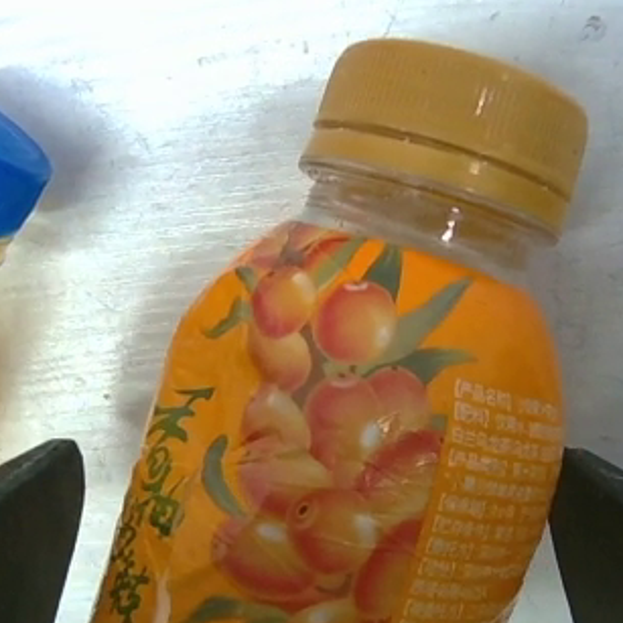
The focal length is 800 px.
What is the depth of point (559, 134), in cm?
11.0
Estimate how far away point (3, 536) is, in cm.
11.3
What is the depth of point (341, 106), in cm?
11.5
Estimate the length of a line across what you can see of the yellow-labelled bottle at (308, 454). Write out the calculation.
True span ≈ 6.0 cm
Endpoints: (153, 410), (545, 522)
Span in the image = √((545 - 153)² + (522 - 410)²) = 408 px
